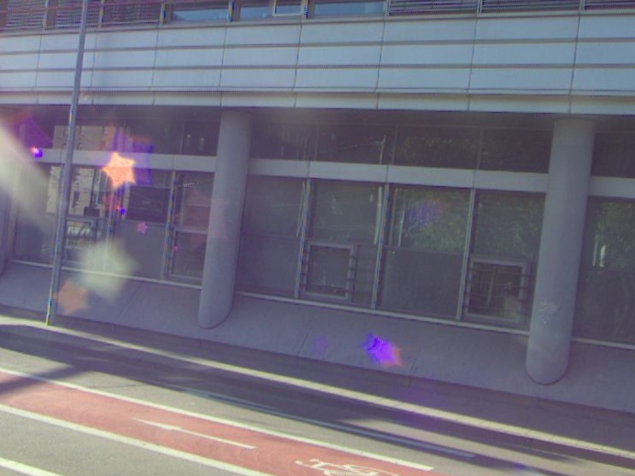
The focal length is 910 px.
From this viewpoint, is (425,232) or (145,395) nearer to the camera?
(145,395)

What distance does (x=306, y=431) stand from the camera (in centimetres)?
1018

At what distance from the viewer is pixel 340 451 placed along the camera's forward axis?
9107 millimetres

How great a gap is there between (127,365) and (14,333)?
2.70 m

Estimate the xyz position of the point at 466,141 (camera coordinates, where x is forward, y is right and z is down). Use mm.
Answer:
(15865, 2473, -1564)

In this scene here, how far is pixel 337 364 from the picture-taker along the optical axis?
50.5 feet

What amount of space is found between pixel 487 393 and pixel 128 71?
28.7ft

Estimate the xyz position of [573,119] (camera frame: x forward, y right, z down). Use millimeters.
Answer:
(14375, 3808, -1706)

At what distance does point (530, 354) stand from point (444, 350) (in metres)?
1.39

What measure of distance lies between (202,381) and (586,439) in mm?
5391

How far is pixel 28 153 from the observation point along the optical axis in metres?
19.8

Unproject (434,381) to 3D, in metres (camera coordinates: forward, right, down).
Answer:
(14.73, 1.83, 2.23)

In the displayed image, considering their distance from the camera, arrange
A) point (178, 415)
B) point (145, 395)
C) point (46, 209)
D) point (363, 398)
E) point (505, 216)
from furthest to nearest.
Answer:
point (46, 209), point (505, 216), point (363, 398), point (145, 395), point (178, 415)

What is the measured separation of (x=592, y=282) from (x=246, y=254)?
6235mm

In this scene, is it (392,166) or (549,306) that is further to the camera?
(392,166)

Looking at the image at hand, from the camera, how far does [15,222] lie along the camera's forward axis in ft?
65.8

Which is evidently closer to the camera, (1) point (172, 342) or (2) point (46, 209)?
(1) point (172, 342)

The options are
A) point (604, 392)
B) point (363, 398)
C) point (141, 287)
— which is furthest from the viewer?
point (141, 287)

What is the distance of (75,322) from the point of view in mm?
17890

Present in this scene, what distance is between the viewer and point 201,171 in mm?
17695

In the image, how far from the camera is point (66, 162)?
17173 millimetres

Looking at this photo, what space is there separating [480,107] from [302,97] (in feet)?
10.00

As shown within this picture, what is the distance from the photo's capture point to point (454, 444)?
10880 millimetres
